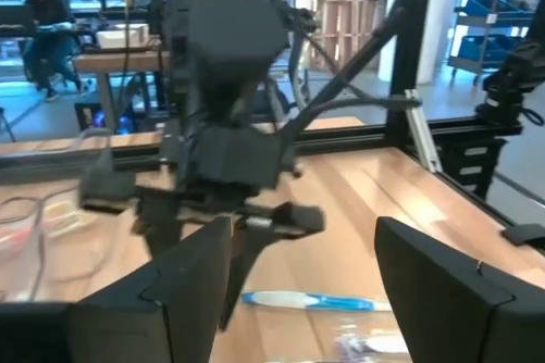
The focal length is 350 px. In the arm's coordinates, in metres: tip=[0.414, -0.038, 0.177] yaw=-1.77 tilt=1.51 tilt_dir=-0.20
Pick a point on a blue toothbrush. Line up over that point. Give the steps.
Blue toothbrush: pixel (307, 299)
Going straight down, the gripper lands: below the picture
Error right in the picture: about 0.011 m
Error up in the picture: about 0.153 m
Picture right, in the arm's axes = (cos(yaw), sin(yaw)) = (cos(-1.77), sin(-1.77)) = (-0.198, -0.980)
Picture up, in the arm's axes = (-sin(yaw), cos(yaw)) = (0.980, -0.198)
Move = error right * picture right + error up * picture up = 0.011 * (-0.198, -0.980) + 0.153 * (0.980, -0.198) = (0.148, -0.041) m
Goal = tip + move = (0.414, -0.038) + (0.148, -0.041) = (0.562, -0.079) m
Length of the move = sqrt(0.148^2 + (-0.041)^2) = 0.154 m
Lined up before the move (within 0.02 m)? 0.154 >= 0.02, so no
